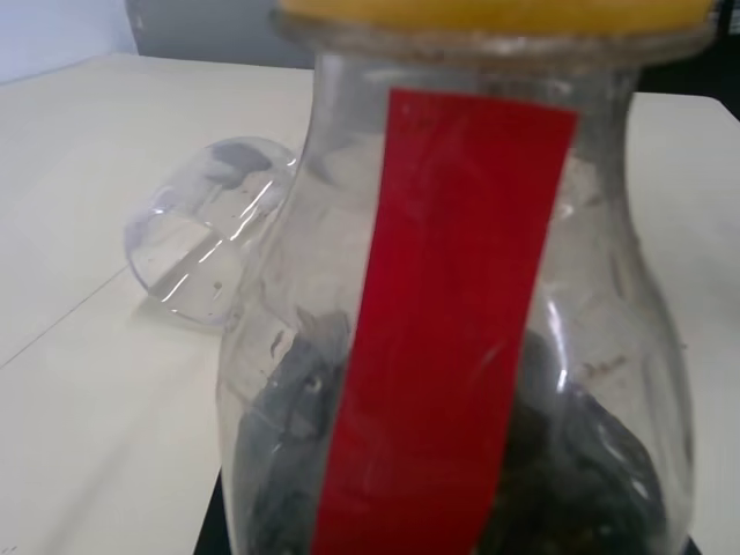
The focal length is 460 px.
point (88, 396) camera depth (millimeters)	184
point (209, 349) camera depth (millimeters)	203
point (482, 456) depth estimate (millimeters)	72
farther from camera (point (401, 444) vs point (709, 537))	point (709, 537)
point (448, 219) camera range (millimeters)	119
